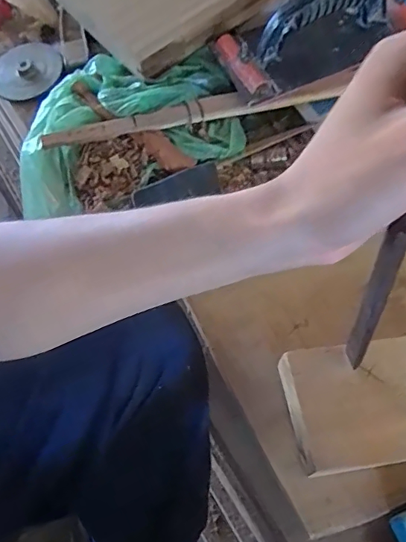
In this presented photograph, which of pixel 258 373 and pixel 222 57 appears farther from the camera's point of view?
pixel 222 57

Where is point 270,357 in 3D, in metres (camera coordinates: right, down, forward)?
(0.060, 0.081, 0.433)

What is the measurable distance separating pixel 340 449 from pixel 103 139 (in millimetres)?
386

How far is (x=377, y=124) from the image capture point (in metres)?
0.19

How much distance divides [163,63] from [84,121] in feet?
0.36

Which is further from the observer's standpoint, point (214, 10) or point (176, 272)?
point (214, 10)

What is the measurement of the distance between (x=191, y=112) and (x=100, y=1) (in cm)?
21.1

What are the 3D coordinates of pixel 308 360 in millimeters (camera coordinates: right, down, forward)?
(84, 75, 390)

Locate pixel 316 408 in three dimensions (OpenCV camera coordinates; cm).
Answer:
(8.8, 11.0, 37.3)

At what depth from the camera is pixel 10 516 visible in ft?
1.20

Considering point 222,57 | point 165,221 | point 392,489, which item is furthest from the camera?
point 222,57

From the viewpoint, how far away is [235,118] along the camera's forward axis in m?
0.53

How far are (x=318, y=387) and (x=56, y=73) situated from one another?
50.5cm

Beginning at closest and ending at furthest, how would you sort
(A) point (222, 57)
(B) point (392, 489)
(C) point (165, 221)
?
(C) point (165, 221) < (B) point (392, 489) < (A) point (222, 57)

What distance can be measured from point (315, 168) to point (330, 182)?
0.01m

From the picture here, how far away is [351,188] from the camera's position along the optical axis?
0.648ft

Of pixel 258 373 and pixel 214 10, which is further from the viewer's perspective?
pixel 214 10

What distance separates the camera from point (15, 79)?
2.055 ft

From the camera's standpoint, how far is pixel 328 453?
35.7cm

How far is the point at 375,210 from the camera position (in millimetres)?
200

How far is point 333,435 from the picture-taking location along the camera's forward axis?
36.4cm

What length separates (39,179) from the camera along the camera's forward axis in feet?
1.83

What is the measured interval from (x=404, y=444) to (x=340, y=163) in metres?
0.26
